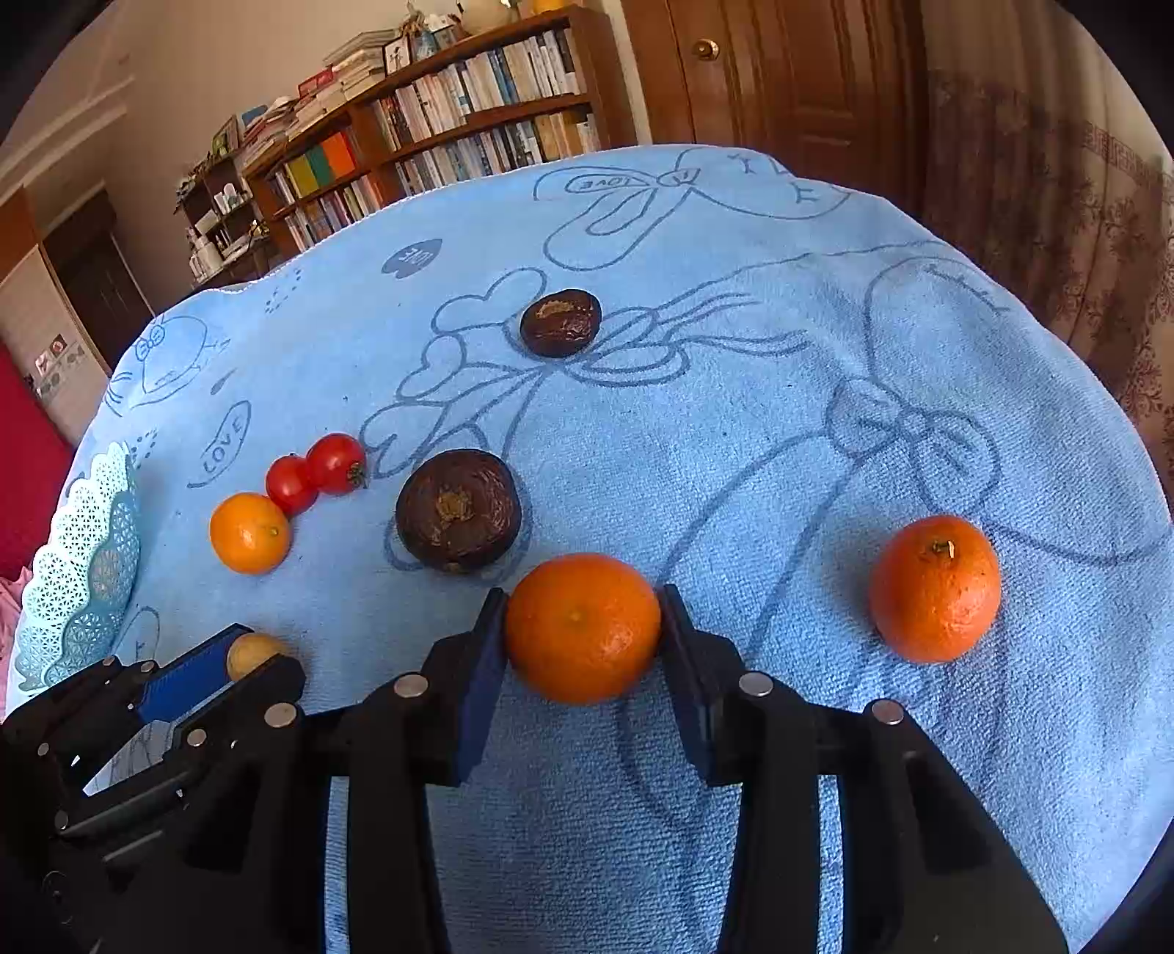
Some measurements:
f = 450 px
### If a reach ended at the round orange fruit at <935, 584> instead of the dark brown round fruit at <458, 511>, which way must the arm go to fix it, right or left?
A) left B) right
A) left

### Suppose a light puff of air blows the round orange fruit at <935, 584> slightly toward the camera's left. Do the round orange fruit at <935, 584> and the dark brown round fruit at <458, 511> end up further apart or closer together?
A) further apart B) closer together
B) closer together

